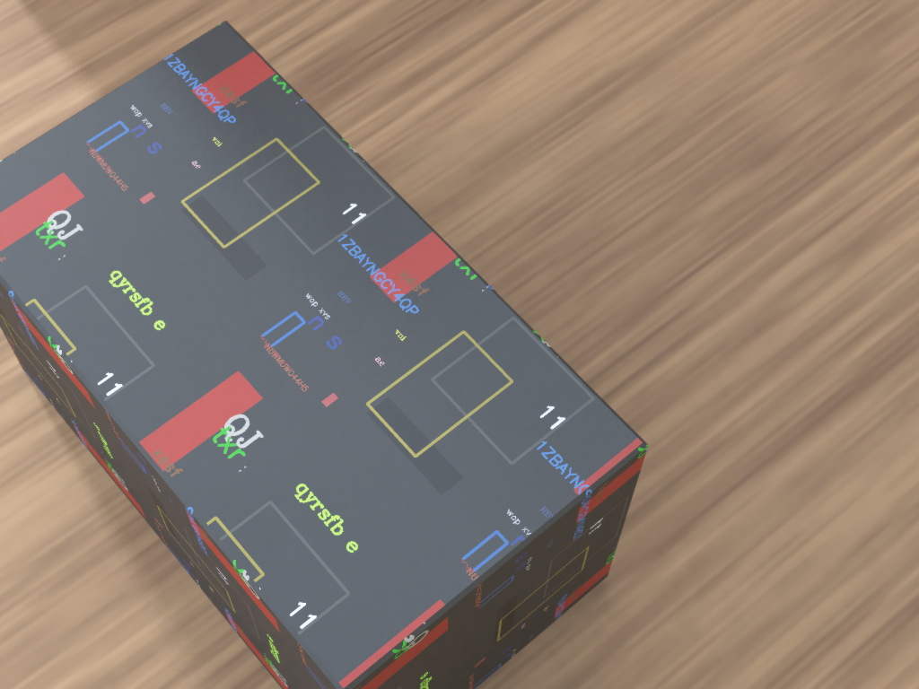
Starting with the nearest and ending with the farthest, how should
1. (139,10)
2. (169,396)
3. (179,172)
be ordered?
(169,396), (179,172), (139,10)

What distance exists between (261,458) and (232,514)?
0.011 m

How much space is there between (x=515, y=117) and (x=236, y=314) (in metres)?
0.132

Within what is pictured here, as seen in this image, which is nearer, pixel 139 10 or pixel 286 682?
pixel 286 682

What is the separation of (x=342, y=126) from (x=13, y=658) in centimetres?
15.0

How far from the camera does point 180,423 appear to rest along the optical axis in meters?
0.263

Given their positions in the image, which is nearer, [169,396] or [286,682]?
[169,396]

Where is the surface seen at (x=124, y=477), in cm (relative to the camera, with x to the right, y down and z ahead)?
(-6.9, 2.7, 31.0)

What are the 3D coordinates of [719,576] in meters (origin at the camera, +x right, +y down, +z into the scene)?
(0.056, 0.050, 0.326)

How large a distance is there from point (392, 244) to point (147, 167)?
0.050 metres

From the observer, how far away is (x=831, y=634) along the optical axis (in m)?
0.320

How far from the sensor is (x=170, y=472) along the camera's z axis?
258 mm

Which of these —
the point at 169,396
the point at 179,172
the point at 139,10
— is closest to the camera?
the point at 169,396

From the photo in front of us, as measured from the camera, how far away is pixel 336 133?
0.958 feet

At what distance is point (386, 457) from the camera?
26.0 centimetres

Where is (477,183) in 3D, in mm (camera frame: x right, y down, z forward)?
(4, -40, 372)

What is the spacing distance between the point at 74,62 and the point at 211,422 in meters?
0.161

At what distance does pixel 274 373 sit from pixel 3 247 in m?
0.057

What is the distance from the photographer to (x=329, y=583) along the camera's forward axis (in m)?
0.249

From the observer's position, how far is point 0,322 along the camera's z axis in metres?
0.321

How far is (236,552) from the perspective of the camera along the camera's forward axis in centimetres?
25.2

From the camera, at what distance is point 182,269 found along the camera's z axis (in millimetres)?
277
